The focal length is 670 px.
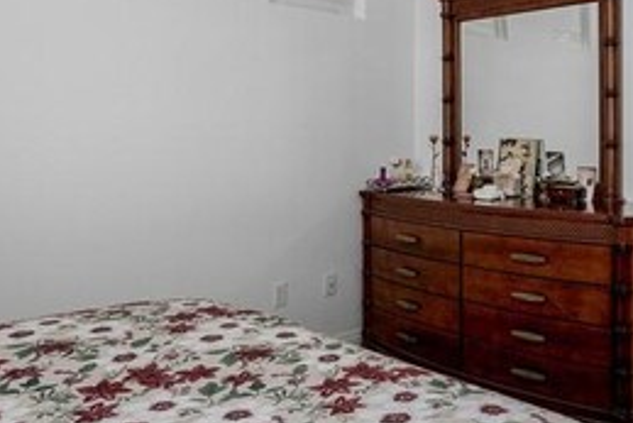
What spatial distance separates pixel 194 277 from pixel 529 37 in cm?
194

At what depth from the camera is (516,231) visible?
9.02ft

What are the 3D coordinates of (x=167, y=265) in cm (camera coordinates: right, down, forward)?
(-60, 21, 309)

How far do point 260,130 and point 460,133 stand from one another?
1.06 metres

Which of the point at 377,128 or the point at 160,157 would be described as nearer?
the point at 160,157

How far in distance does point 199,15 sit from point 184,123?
0.48 meters

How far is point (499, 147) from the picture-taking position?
10.7 feet

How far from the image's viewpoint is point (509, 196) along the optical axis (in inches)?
123

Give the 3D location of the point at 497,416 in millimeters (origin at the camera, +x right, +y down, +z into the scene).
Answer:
(337, 370, 1226)

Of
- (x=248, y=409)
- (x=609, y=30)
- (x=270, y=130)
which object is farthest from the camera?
(x=270, y=130)

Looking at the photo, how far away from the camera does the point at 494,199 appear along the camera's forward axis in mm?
3073

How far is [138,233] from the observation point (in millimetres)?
2990

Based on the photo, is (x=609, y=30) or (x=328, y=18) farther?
(x=328, y=18)

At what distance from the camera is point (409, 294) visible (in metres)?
3.31

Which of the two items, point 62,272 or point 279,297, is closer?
point 62,272

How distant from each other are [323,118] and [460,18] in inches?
35.6

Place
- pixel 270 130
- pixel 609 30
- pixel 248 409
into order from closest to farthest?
1. pixel 248 409
2. pixel 609 30
3. pixel 270 130

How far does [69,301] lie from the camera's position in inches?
113

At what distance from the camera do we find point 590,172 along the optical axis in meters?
2.77

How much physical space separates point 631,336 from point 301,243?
1.66 metres

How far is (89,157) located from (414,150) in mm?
1795

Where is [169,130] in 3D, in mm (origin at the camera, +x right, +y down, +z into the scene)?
(-598, -362, 3017)

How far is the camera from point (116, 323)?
1.98 metres
